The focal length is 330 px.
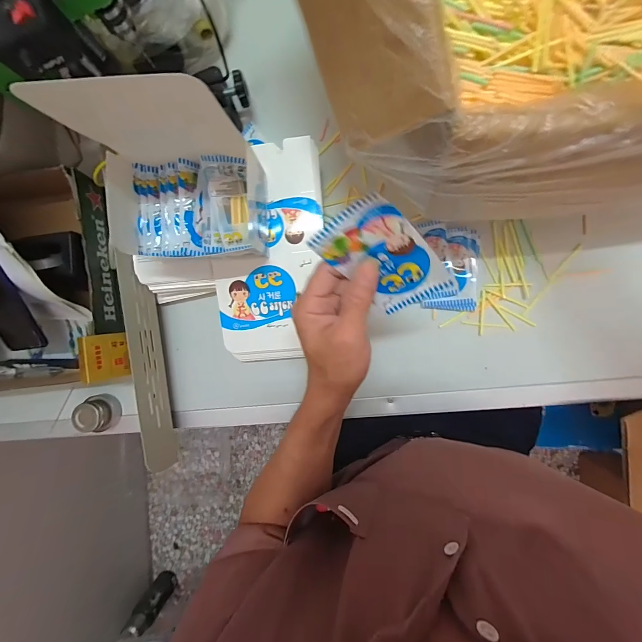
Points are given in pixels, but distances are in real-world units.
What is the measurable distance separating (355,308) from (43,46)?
0.33m

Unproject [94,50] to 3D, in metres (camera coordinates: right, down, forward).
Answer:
(-0.223, -0.267, 0.321)

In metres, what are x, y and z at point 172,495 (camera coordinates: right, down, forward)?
(-0.518, 0.606, 1.131)

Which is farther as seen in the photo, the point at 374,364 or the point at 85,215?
the point at 374,364

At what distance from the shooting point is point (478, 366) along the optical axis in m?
0.53

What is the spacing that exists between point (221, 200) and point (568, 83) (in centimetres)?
34.2

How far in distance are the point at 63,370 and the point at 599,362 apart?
2.532 feet

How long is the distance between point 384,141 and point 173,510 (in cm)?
131.6

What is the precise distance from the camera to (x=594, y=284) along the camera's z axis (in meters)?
0.45

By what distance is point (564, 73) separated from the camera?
0.959 ft

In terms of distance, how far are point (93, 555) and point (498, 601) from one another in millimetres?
1182

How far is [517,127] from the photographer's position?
0.736ft

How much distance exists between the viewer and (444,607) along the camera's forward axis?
0.18 metres

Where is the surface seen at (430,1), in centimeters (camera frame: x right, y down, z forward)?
(6.6, -19.4, 19.8)

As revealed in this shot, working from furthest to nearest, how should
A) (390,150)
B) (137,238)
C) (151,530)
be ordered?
1. (151,530)
2. (137,238)
3. (390,150)

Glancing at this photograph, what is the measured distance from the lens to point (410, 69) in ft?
0.72

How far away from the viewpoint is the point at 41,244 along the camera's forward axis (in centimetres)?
39.4

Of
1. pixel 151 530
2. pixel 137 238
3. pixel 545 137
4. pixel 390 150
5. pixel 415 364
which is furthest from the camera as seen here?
pixel 151 530

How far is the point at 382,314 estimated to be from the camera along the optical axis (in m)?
0.55

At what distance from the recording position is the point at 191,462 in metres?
1.12

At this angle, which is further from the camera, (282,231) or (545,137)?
(282,231)

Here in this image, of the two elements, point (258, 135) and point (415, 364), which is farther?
point (415, 364)

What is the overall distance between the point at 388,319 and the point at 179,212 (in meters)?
0.35
